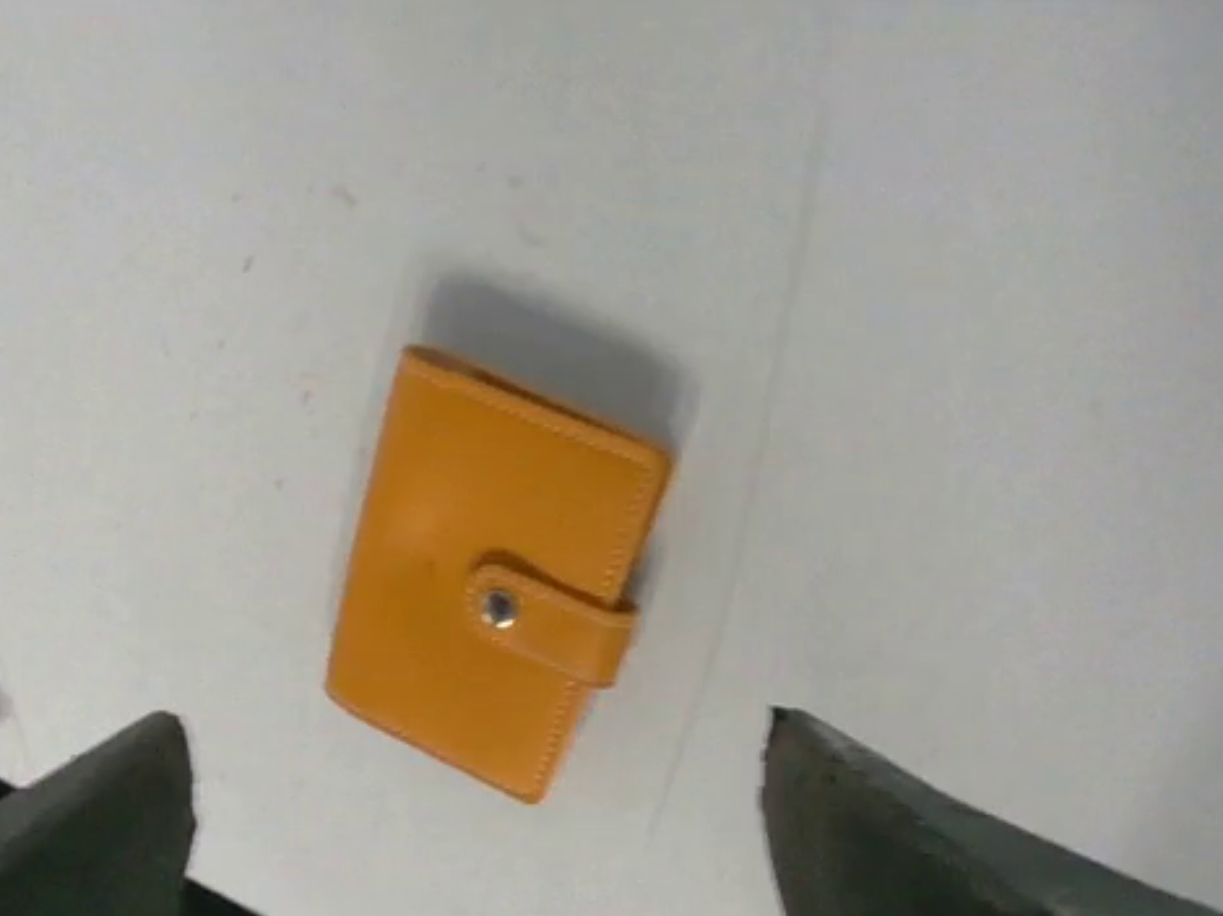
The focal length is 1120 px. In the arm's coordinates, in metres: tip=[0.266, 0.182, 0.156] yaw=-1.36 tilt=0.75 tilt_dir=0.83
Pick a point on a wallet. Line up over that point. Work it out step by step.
Wallet: pixel (482, 636)
Going straight down, the gripper lands at: (757, 524)
Offset right in the image ≈ -0.064 m
Offset up in the image ≈ -0.033 m
Image right, in the arm's axes = (cos(yaw), sin(yaw)) = (cos(-1.36), sin(-1.36)) = (0.209, -0.978)
Image up, in the arm's axes = (-sin(yaw), cos(yaw)) = (0.978, 0.209)
Move = offset right × image right + offset up × image up = -0.064 × (0.209, -0.978) + (-0.033) × (0.978, 0.209) = (-0.046, 0.056) m
New position = tip + move = (0.266, 0.182) + (-0.046, 0.056) = (0.220, 0.238) m
Distance to move = √((-0.046)² + 0.056²) = 0.072 m
Lined up before moving (within 0.02 m)? 0.072 ≥ 0.02, so no
